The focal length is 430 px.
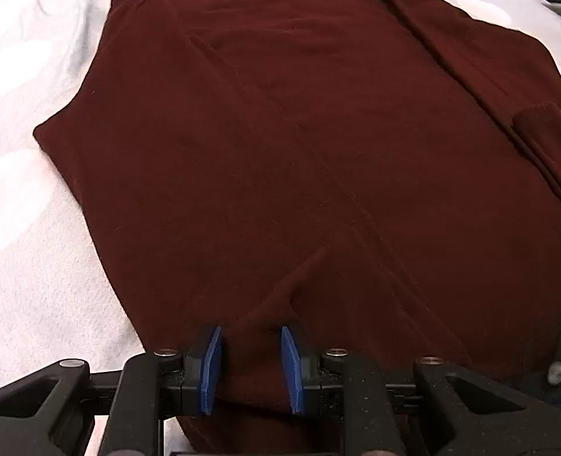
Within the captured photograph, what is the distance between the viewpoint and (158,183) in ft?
0.68

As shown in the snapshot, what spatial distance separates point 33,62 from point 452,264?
0.32 meters

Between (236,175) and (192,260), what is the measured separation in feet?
0.17

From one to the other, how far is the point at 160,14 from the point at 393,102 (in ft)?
0.60

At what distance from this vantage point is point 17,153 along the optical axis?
0.740 feet

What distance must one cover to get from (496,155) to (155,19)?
0.843 ft

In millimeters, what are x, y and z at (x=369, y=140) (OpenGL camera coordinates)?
(52, 51, -247)

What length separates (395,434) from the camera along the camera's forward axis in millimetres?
68

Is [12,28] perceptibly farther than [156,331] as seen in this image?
Yes

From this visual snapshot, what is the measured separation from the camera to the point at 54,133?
8.53 inches

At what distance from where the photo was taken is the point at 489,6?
1.413ft

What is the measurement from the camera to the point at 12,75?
272 mm

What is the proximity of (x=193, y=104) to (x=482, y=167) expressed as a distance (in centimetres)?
17.7

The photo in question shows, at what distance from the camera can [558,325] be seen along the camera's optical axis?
0.598 feet

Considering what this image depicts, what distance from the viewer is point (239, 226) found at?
0.649ft

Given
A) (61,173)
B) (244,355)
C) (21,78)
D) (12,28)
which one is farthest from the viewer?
(12,28)

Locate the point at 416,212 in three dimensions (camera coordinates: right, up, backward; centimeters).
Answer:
(7.1, 0.8, -21.9)

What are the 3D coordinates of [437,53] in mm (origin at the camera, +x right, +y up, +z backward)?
(126, 139, -311)

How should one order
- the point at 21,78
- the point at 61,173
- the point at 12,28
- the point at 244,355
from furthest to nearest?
the point at 12,28
the point at 21,78
the point at 61,173
the point at 244,355

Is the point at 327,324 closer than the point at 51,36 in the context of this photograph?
Yes

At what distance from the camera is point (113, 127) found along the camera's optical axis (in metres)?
0.23

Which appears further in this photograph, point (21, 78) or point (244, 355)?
point (21, 78)
